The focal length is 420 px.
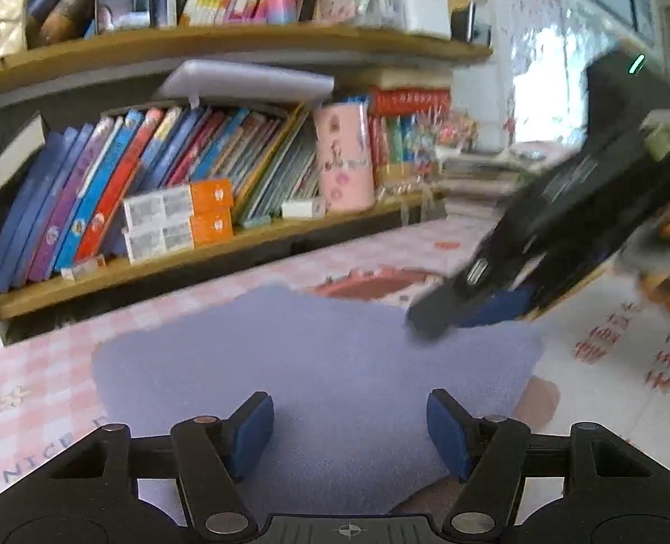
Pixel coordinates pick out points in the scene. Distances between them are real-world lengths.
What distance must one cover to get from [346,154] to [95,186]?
35.9 centimetres

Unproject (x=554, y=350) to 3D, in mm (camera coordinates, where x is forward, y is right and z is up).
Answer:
(286, 167, -59)

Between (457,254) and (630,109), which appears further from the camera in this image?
(457,254)

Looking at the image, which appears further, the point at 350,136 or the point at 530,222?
the point at 350,136

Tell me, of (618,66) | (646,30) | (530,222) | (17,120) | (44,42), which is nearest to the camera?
(530,222)

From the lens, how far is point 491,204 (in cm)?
63.2

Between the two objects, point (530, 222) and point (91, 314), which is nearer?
point (530, 222)

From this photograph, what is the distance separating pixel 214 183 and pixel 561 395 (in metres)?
0.467

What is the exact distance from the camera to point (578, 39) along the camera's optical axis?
57.70 inches

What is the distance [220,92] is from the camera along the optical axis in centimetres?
51.1

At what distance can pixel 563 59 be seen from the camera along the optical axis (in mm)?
1419

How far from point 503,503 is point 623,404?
8.68 inches

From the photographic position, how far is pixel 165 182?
54.4cm

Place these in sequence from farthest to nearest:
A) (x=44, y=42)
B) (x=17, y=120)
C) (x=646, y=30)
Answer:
1. (x=646, y=30)
2. (x=17, y=120)
3. (x=44, y=42)

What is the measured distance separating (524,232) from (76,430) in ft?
0.988

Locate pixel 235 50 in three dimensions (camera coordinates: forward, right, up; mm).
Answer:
(564, -152, 338)

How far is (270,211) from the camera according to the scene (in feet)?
2.080

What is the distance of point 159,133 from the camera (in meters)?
0.526

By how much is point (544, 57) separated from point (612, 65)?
60.63 inches

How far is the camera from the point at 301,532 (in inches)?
2.15

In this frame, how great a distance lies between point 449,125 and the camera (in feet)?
2.527

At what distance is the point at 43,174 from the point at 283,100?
0.361 m

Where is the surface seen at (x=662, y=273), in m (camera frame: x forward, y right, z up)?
(0.158, 0.158, 0.002)
